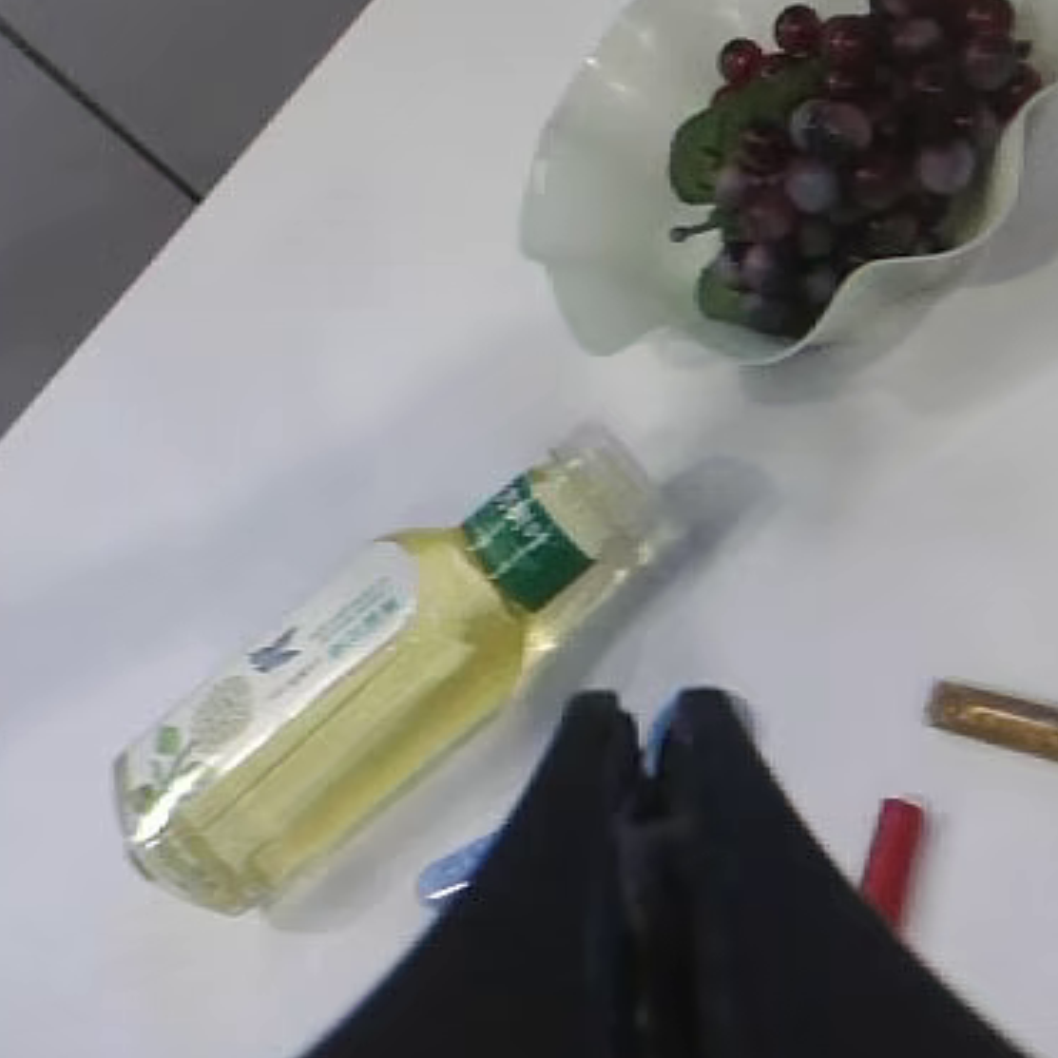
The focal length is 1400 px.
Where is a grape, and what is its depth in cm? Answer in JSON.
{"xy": [797, 29], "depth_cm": 55.4}
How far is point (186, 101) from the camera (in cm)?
130.3
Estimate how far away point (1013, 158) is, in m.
0.447
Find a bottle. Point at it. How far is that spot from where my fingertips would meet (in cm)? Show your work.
Where the fingertips would meet: at (640, 733), depth: about 12.1 cm
Bottle: at (352, 694), depth: about 47.3 cm
Ahead = object depth - fingertip depth = 47.3 - 12.1 = 35.2 cm
Right of the fingertips: about -10.1 cm
Down from the fingertips: about 6.0 cm
Total distance = sqrt(ahead^2 + right^2 + down^2) = sqrt(35.2^2 + (-10.1)^2 + 6.0^2) = 37.1 cm
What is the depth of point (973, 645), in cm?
41.9
